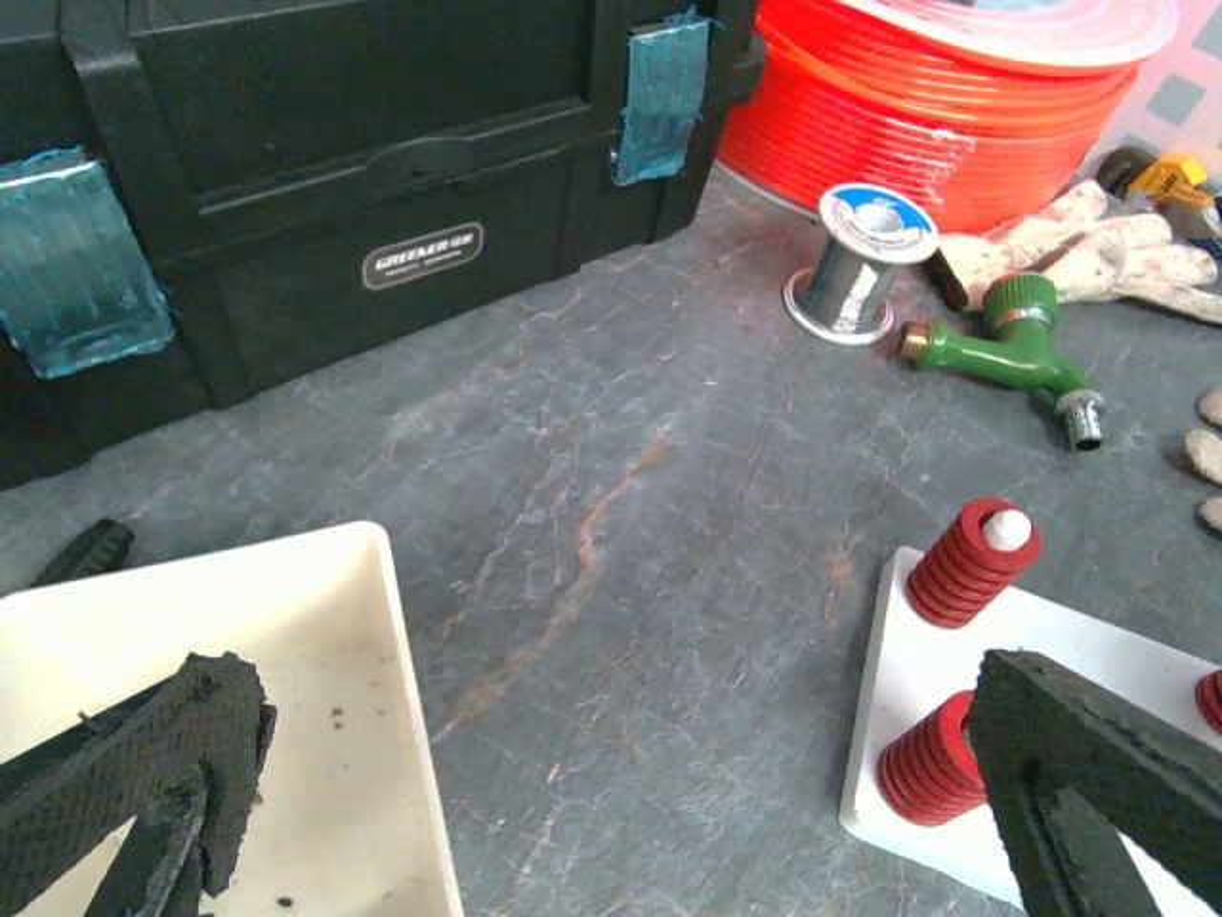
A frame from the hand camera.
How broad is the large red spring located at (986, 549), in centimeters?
The large red spring located at (986, 549): about 2.9cm.
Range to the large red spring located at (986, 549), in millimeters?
The camera is 272mm from the large red spring located at (986, 549).
